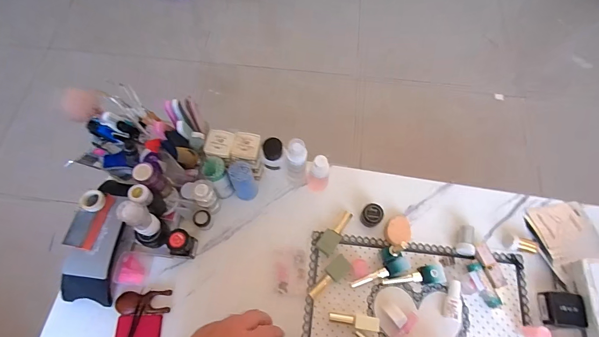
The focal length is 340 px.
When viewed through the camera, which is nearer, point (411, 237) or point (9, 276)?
point (411, 237)

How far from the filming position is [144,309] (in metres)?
0.576

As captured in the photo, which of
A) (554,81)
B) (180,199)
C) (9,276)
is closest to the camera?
(180,199)

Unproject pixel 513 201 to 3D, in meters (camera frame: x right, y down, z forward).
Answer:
(0.423, 0.064, 0.673)

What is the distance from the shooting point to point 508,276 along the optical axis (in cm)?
61.1

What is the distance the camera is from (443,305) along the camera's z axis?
0.581 metres

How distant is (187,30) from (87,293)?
1.738m

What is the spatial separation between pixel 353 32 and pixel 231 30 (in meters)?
0.761

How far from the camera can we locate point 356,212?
64.6 cm

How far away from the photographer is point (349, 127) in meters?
1.588

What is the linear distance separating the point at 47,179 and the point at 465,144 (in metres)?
2.095

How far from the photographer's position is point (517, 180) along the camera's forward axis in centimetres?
155.1

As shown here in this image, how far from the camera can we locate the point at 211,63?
205.3 cm

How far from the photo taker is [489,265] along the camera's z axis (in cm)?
59.4

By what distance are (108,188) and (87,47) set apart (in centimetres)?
151.0

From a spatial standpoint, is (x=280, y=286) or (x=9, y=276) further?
(x=9, y=276)

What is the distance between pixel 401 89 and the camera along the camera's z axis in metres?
1.678

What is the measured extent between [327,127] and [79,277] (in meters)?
1.305

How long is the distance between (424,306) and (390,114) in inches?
47.30

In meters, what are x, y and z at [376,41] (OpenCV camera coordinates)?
(0.408, -0.674, 1.810)

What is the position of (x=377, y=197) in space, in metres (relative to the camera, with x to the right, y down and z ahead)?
(0.150, 0.056, 0.659)

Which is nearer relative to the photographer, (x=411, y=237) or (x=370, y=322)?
(x=370, y=322)

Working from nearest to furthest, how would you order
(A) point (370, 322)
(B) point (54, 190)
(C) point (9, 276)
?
(A) point (370, 322) < (C) point (9, 276) < (B) point (54, 190)
